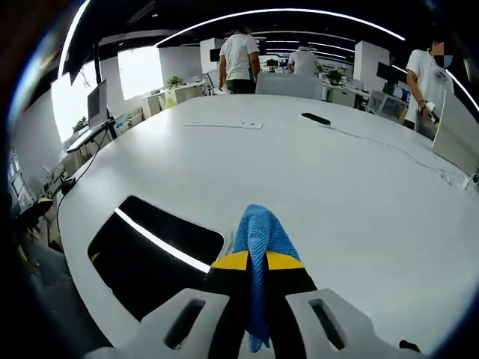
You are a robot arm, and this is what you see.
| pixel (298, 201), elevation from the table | 0 mm |
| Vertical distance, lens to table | 168 mm |
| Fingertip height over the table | 43 mm |
